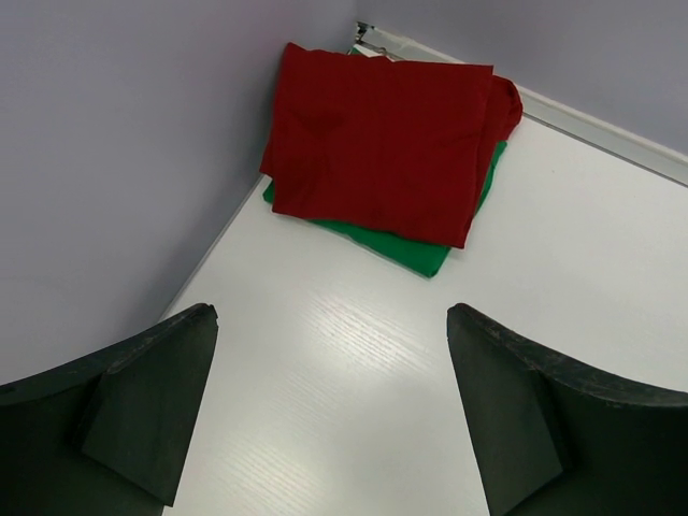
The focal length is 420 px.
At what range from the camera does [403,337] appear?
1.474 ft

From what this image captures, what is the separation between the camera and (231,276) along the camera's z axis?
1.601 feet

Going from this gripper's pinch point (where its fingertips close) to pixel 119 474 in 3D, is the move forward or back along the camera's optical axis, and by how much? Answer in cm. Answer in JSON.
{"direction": "back", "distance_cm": 6.2}

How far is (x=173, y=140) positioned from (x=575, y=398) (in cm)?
41.4

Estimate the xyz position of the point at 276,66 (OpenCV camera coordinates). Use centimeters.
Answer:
(-8.0, -22.6, 47.9)

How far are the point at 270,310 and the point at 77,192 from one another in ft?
0.716

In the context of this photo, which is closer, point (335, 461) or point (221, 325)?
point (335, 461)

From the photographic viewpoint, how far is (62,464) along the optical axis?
0.071 m

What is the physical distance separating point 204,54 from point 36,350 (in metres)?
0.313

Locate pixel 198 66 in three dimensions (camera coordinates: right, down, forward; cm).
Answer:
(-13.6, -18.0, 38.1)

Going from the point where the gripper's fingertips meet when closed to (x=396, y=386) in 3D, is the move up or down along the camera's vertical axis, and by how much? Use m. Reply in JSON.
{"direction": "down", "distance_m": 0.111}

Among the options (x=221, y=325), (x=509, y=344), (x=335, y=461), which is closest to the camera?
(x=509, y=344)

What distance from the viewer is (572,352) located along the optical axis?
16.82 inches

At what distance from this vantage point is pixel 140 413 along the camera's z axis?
97mm

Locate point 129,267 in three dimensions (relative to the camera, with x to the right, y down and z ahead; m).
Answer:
(-0.227, 0.003, 0.436)

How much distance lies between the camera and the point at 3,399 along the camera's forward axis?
0.068 m

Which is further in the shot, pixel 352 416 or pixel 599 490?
pixel 352 416

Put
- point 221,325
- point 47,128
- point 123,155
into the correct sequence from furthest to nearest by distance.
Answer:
point 221,325
point 123,155
point 47,128

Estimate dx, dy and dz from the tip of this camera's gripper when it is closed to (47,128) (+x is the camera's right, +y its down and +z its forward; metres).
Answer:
(-0.204, -0.111, 0.143)

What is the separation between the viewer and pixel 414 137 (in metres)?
0.429

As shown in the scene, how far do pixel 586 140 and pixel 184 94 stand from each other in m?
0.445

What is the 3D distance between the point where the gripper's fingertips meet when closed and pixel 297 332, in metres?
0.322

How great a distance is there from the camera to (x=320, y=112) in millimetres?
439

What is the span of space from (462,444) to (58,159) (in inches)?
16.97

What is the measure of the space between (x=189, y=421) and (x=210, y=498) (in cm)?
36.7

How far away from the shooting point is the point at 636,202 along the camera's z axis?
46.1cm
